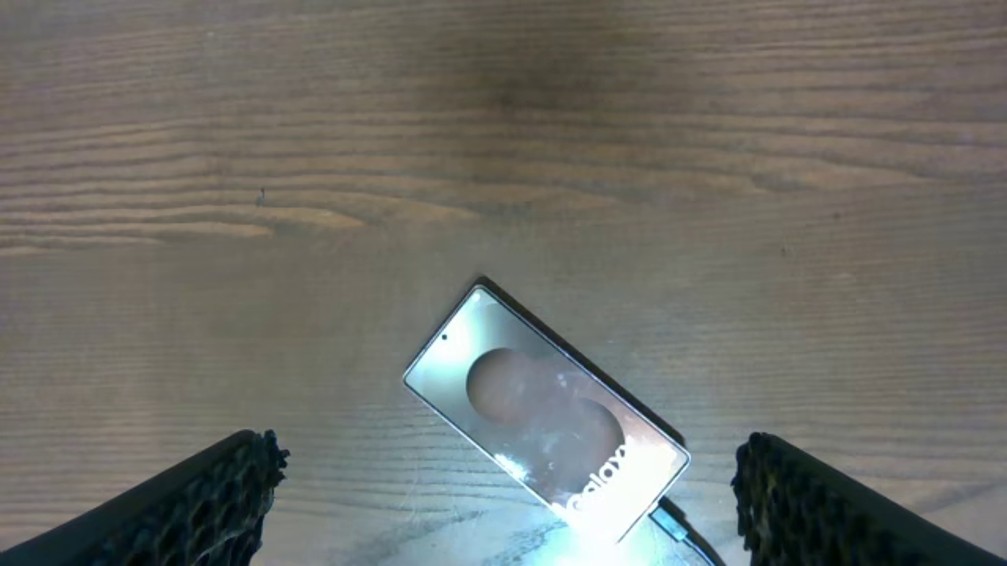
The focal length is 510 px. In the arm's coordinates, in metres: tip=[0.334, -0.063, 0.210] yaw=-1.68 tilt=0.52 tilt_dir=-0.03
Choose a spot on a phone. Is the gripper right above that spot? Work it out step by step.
Phone: at (512, 387)
Where the gripper would land: (520, 364)
Error right in the image ~ -0.004 m
Error up in the image ~ -0.015 m
Image right, in the arm's axes = (cos(yaw), sin(yaw)) = (cos(-1.68), sin(-1.68)) = (-0.109, -0.994)
Image up, in the arm's axes = (-sin(yaw), cos(yaw)) = (0.994, -0.109)
Move = error right * image right + error up * image up = -0.004 * (-0.109, -0.994) + (-0.015) * (0.994, -0.109) = (-0.014, 0.006) m
Target = tip + move = (0.334, -0.063) + (-0.014, 0.006) = (0.320, -0.057) m
Distance to move = sqrt((-0.014)**2 + 0.006**2) = 0.015 m
Lined up (within 0.02 m)? 0.015 < 0.02, so yes
